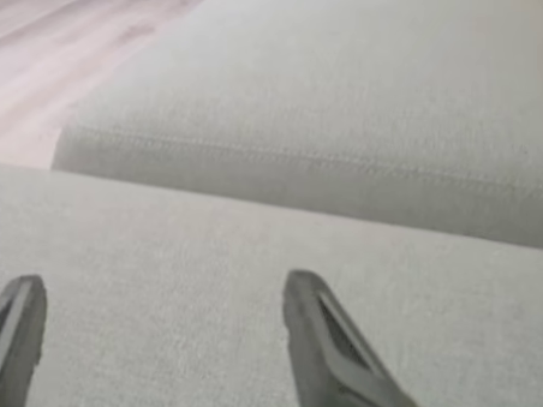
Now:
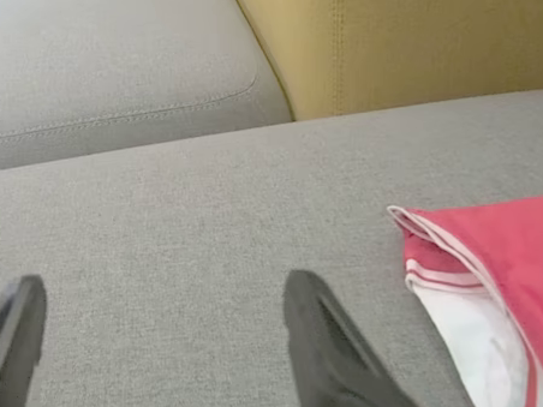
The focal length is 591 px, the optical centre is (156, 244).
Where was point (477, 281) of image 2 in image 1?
out of view
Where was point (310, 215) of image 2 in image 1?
out of view
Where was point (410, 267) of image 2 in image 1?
out of view
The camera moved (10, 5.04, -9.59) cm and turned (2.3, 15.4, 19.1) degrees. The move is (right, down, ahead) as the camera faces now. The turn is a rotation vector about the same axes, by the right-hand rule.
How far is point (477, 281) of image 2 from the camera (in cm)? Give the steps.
In image 1: out of view, so can't triangulate
Depth ≈ 24.7 cm
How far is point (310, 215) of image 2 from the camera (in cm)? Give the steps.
In image 1: out of view, so can't triangulate
Depth ≈ 34.0 cm
